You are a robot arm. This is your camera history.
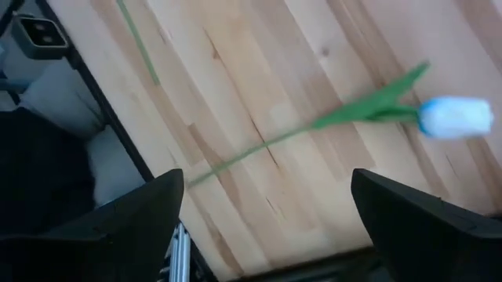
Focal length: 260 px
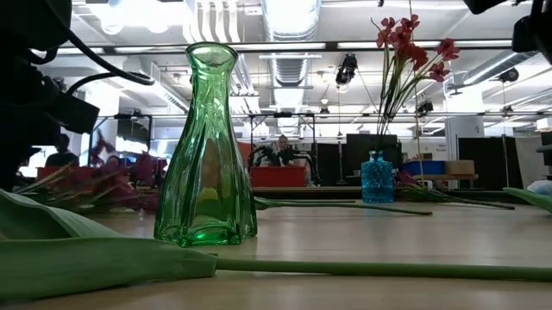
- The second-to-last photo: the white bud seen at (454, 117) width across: 32 mm
